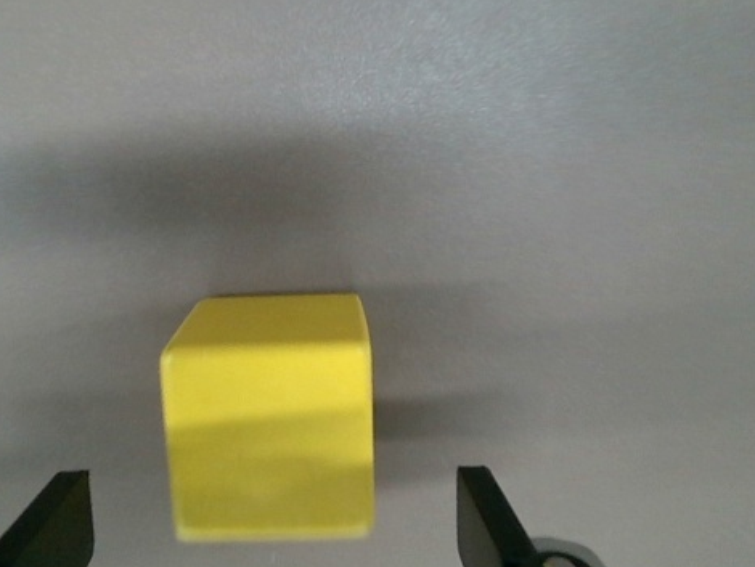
camera range to the small bright yellow block - 15 centimeters
the small bright yellow block breadth - 5 centimeters
